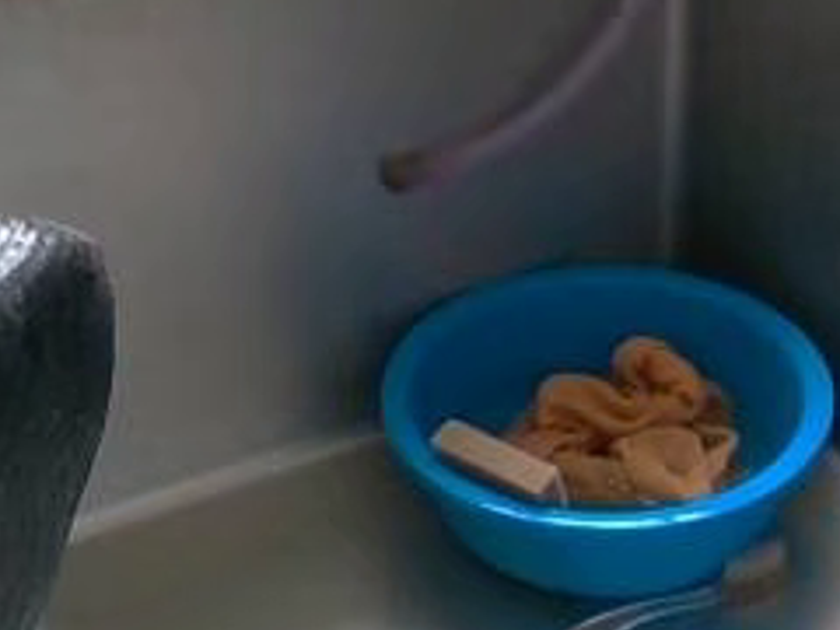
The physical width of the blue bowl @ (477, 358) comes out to 15.8 centimetres.
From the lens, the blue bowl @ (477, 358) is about 56.7 centimetres away.
